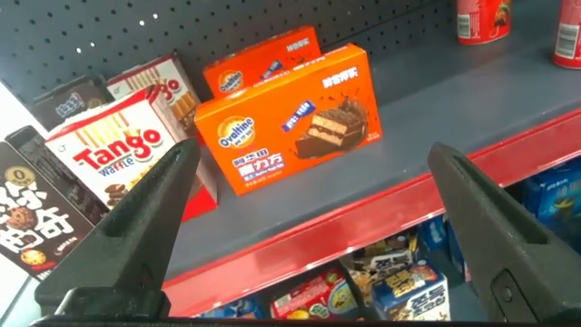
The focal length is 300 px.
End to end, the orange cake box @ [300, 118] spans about 17.3 centimetres.
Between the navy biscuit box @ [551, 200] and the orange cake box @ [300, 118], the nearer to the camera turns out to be the orange cake box.
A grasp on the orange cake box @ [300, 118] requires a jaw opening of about 10.3 centimetres.
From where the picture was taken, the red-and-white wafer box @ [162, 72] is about 40.8 centimetres away.
